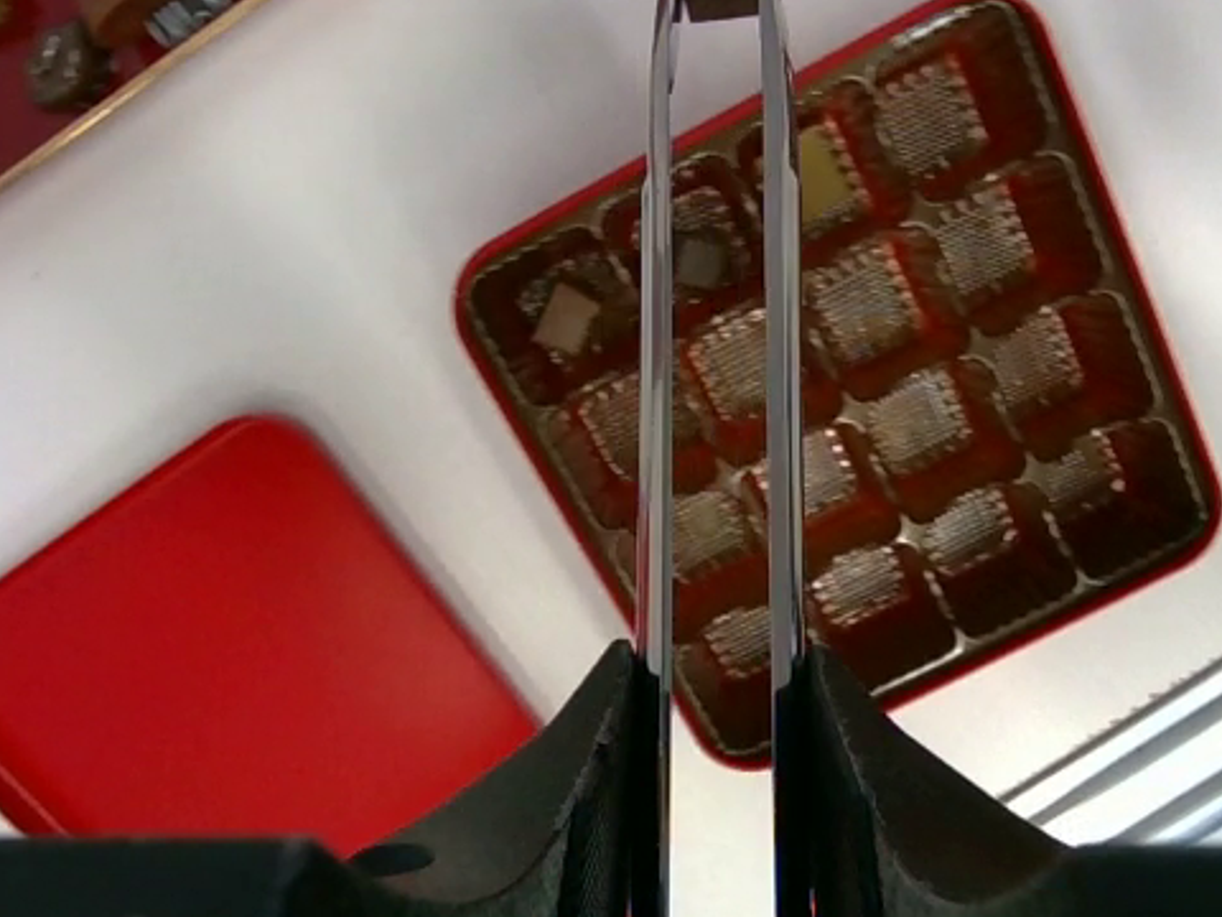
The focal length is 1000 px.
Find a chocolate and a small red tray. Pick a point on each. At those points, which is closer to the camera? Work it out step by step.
Chocolate: pixel (70, 70), depth ≈ 29.6 cm
Small red tray: pixel (222, 658), depth ≈ 35.9 cm
Depths: 29.6 < 35.9
Closer to the camera: chocolate
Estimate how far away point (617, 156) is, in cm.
32.2
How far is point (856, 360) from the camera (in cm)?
33.3
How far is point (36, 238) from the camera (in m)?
0.321
